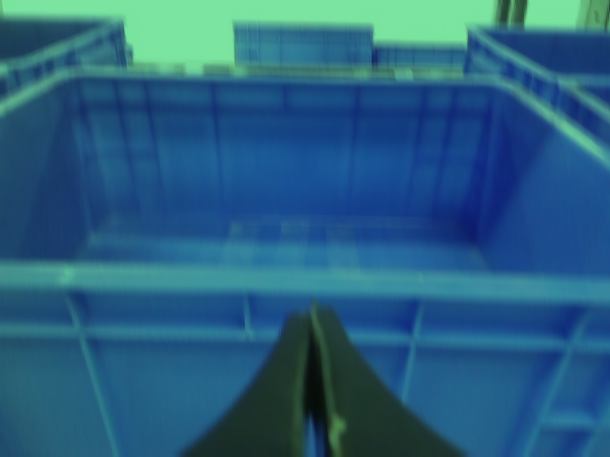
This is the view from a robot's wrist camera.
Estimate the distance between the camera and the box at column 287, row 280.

183mm

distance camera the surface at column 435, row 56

1790mm

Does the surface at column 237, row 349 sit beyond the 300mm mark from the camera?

no

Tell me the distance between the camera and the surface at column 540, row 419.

215mm

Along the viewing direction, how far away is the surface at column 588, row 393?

212mm

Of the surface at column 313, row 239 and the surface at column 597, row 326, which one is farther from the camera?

the surface at column 313, row 239

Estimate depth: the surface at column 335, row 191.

502mm

